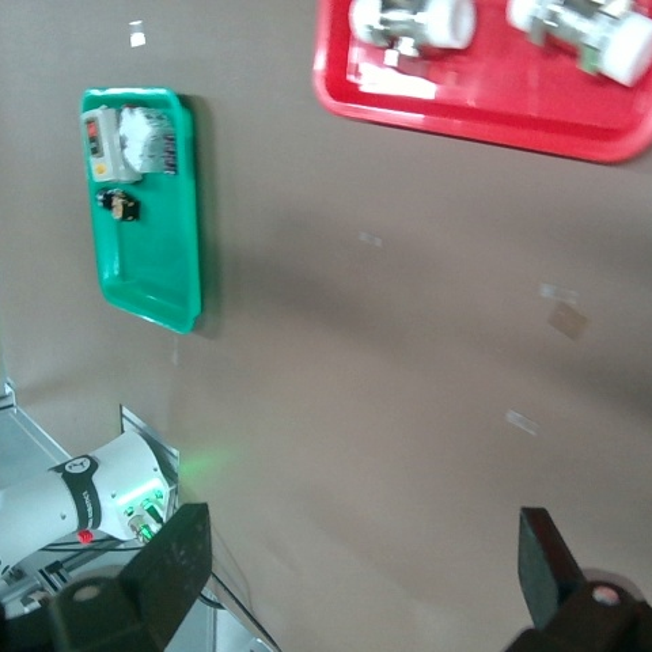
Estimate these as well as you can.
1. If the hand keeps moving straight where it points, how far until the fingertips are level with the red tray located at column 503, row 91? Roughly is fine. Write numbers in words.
three hundred six millimetres
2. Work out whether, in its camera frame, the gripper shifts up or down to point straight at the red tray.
up
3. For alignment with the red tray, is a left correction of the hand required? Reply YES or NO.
NO
